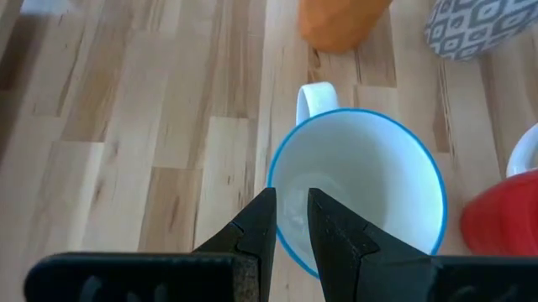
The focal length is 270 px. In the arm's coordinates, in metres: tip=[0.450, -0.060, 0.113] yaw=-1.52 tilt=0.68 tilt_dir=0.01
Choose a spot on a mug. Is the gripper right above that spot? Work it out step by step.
Mug: at (350, 153)
Going straight down, the gripper lands at: (279, 225)
Error right in the image ≈ 0.036 m
Error up in the image ≈ 0.033 m
Image right, in the arm's axes = (cos(yaw), sin(yaw)) = (cos(-1.52), sin(-1.52)) = (0.051, -0.999)
Image up, in the arm's axes = (-sin(yaw), cos(yaw)) = (0.999, 0.051)
Move = error right × image right + error up × image up = 0.036 × (0.051, -0.999) + 0.033 × (0.999, 0.051) = (0.035, -0.034) m
Target = tip + move = (0.450, -0.060) + (0.035, -0.034) = (0.485, -0.094) m
Distance to move = √(0.035² + (-0.034)²) = 0.049 m
Lined up (within 0.02 m)? 0.049 ≥ 0.02, so no
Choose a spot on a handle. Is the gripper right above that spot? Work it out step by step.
Handle: at (318, 96)
Going straight down, the gripper lands at: (279, 225)
Error right in the image ≈ 0.017 m
Error up in the image ≈ 0.062 m
Image right, in the arm's axes = (cos(yaw), sin(yaw)) = (cos(-1.52), sin(-1.52)) = (0.051, -0.999)
Image up, in the arm's axes = (-sin(yaw), cos(yaw)) = (0.999, 0.051)
Move = error right × image right + error up × image up = 0.017 × (0.051, -0.999) + 0.062 × (0.999, 0.051) = (0.063, -0.014) m
Target = tip + move = (0.450, -0.060) + (0.063, -0.014) = (0.513, -0.074) m
Distance to move = √(0.063² + (-0.014)²) = 0.065 m
Lined up (within 0.02 m)? 0.065 ≥ 0.02, so no
